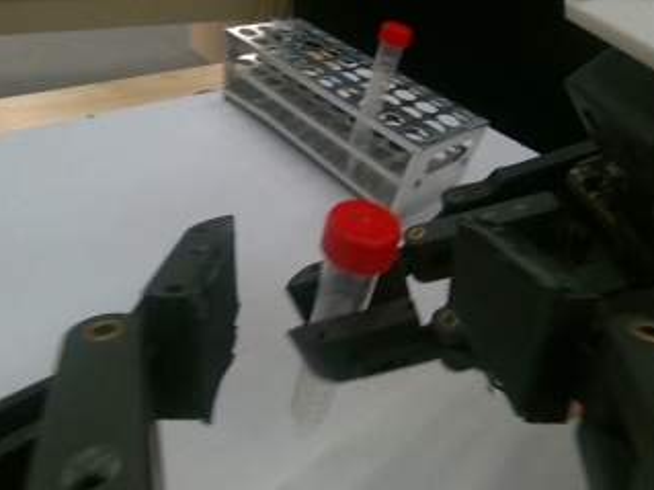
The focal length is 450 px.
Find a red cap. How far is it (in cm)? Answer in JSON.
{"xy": [361, 232], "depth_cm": 12.3}
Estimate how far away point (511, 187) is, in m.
0.16
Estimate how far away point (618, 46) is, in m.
0.11
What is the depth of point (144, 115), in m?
0.43
